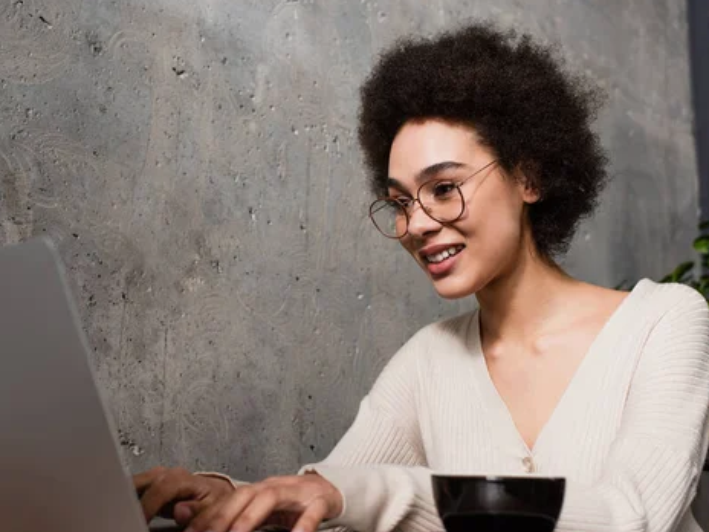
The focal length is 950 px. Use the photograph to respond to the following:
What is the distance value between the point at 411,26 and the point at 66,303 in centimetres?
168

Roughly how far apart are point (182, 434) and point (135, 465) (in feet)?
0.34

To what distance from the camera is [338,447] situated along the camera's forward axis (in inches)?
61.3

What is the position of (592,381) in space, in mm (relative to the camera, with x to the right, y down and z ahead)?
(350, 170, 1404)

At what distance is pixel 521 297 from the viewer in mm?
1606

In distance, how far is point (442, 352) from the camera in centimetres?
165

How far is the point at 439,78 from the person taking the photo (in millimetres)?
1543

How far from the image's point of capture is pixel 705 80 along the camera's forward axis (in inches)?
129

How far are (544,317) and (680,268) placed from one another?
1046mm

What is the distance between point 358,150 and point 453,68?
48 cm

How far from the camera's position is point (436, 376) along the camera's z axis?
162 centimetres

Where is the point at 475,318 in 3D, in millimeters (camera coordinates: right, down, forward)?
(218, 95, 1705)

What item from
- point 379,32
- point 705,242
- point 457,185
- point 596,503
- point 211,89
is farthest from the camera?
point 705,242

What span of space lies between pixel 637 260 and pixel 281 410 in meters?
1.52

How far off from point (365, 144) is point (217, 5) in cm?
38

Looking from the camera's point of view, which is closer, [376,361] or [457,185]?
[457,185]

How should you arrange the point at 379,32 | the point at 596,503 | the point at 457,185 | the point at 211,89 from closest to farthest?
the point at 596,503 → the point at 457,185 → the point at 211,89 → the point at 379,32

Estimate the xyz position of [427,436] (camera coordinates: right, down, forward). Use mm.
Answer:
(123, 288, 1602)

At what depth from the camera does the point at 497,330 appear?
1638 millimetres

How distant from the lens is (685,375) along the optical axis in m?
1.28

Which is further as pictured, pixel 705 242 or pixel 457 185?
pixel 705 242

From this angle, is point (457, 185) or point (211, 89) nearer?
point (457, 185)

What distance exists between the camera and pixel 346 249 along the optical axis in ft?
6.45
